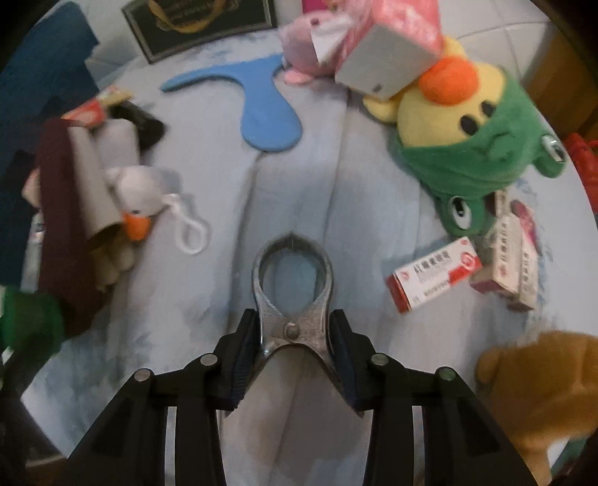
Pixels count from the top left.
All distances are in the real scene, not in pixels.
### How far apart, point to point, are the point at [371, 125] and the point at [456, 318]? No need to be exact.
As the crow flies, the point at [371, 125] to the point at [456, 318] is 0.18 metres.

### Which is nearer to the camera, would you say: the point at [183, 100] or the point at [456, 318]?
The point at [183, 100] and the point at [456, 318] differ in depth, and the closer of them is the point at [456, 318].

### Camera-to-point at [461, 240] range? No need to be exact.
The point at [461, 240] is at a depth of 0.13 metres.

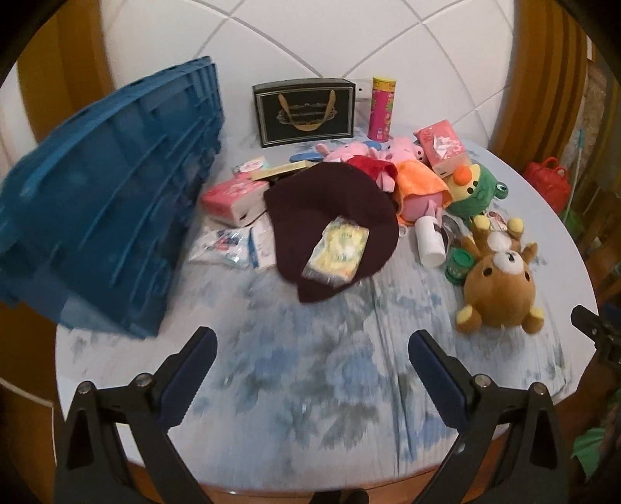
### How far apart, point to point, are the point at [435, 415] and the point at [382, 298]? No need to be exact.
As the crow flies, the point at [435, 415] to the point at [382, 298] is 0.19 metres.

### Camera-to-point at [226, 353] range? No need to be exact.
The point at [226, 353] is at a depth of 0.29 metres.

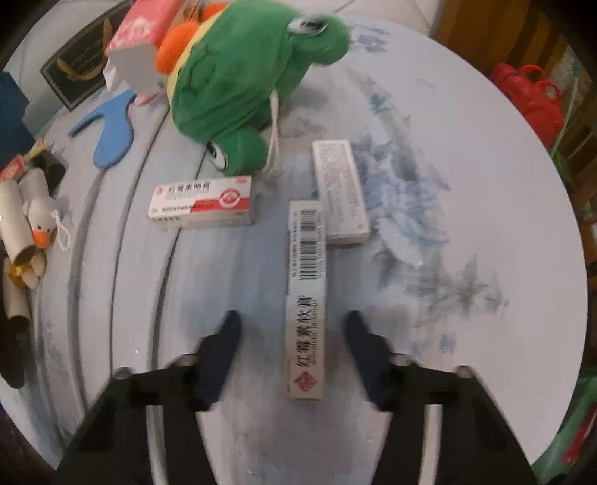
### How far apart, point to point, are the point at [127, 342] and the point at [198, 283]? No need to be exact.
As the crow flies, the point at [127, 342] to the point at [198, 283] is 0.08 metres.

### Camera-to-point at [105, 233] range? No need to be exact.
The point at [105, 233] is at a depth of 0.15 metres.

